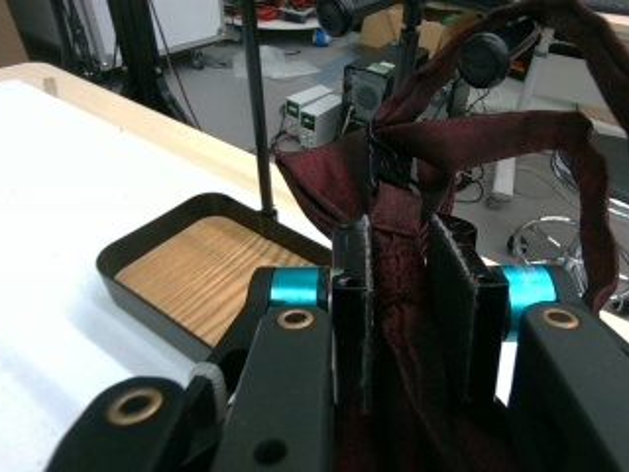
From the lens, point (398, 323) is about 0.10 m away.
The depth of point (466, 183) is 1.58 m.
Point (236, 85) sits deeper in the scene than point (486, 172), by 0.53 m.
